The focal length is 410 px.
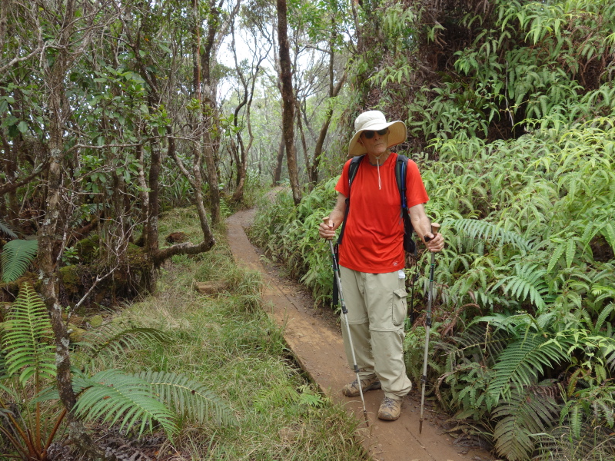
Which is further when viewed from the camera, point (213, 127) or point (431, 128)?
point (431, 128)

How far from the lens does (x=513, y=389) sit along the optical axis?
314 centimetres

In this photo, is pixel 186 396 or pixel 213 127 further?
pixel 213 127

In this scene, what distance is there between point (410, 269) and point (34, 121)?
480 centimetres

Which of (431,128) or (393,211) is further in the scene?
(431,128)

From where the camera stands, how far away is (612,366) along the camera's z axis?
2.90 metres

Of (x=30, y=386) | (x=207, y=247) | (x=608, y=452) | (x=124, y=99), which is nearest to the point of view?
(x=608, y=452)

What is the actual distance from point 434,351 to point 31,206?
264 inches

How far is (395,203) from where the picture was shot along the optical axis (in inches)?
130

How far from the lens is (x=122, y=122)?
4.57 m

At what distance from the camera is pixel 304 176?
14869mm

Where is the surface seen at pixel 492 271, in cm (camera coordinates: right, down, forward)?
(169, 38, 374)

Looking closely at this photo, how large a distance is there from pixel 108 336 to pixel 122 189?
8.06 ft

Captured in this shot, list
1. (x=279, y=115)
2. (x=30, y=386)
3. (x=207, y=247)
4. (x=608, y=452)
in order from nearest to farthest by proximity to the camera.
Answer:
(x=608, y=452)
(x=30, y=386)
(x=207, y=247)
(x=279, y=115)

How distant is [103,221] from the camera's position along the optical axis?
7.19 metres

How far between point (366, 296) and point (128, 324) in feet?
9.94

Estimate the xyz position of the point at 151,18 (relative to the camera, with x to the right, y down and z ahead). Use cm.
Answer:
(-215, -293, 570)

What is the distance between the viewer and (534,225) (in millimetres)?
4022

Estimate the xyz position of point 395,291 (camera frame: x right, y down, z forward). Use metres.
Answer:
(0.71, 0.49, 3.30)

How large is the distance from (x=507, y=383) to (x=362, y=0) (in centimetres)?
800

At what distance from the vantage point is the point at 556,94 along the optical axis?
230 inches

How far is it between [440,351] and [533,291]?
100 centimetres

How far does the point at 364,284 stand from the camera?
3.36m
